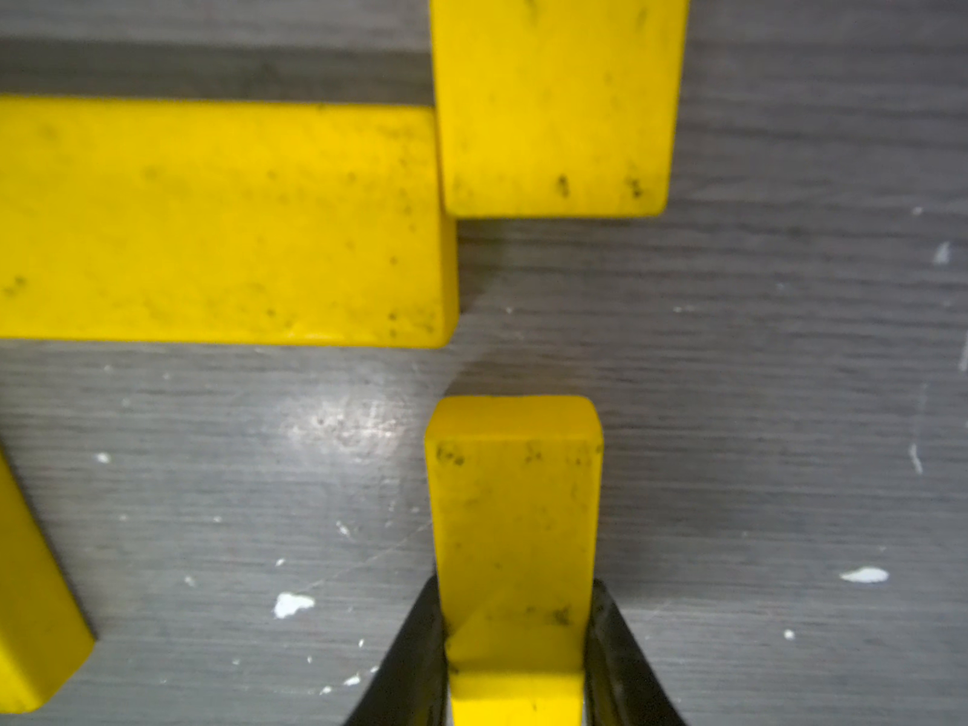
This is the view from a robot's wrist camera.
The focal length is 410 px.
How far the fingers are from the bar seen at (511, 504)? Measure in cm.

3.9 centimeters

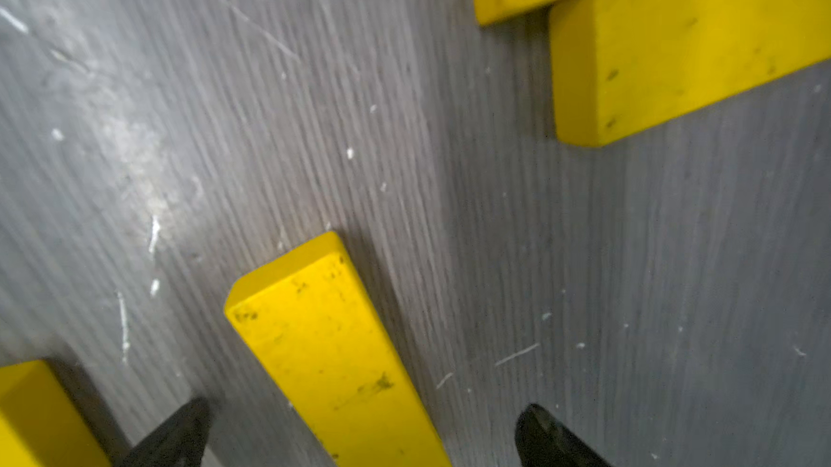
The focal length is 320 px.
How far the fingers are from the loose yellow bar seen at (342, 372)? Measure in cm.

3.0 centimeters

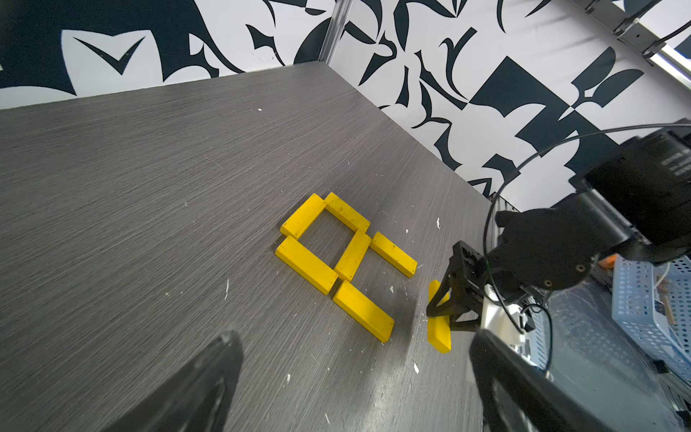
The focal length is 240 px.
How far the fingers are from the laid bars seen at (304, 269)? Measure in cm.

24.1 centimeters

